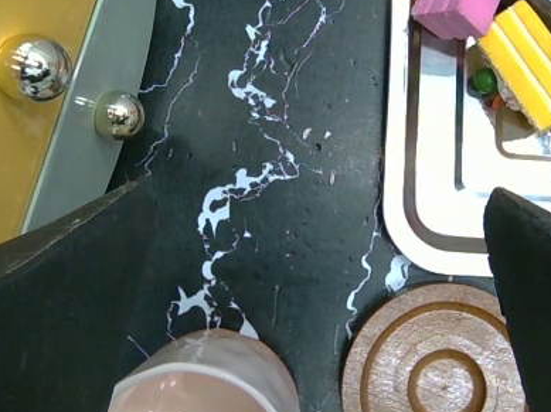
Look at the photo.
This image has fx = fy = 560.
### If the arms must not cross, with one working from the image's left and the other from its right, which object goes to the right arm, the pink cup at pixel (x=204, y=402) or the sweets at pixel (x=533, y=63)?
A. the pink cup B. the sweets
B. the sweets

### Put a dot at the midpoint of the sweets at pixel (x=533, y=63) and the pink cup at pixel (x=204, y=402): is the pink cup at pixel (x=204, y=402) to the dot's left or right?
A. right B. left
B. left

